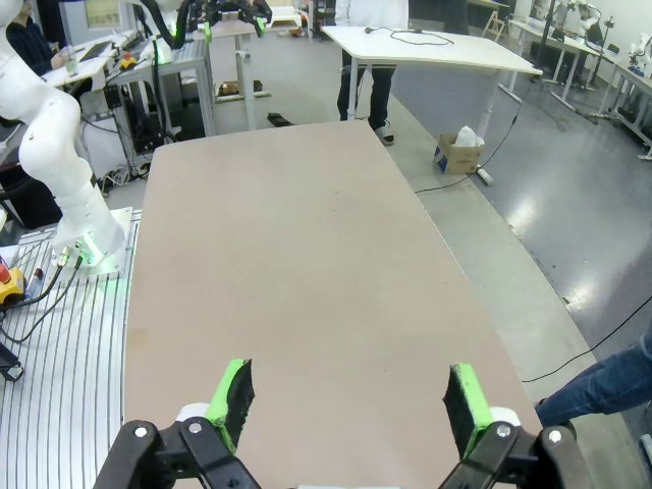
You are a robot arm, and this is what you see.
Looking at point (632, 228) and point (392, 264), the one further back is point (632, 228).
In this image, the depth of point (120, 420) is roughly 568 millimetres.
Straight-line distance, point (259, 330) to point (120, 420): 341 millimetres.
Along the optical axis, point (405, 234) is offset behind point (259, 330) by 150 millimetres.
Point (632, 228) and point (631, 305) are 840 millimetres apart.
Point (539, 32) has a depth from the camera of 3095 millimetres.
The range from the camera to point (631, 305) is 1657 millimetres.
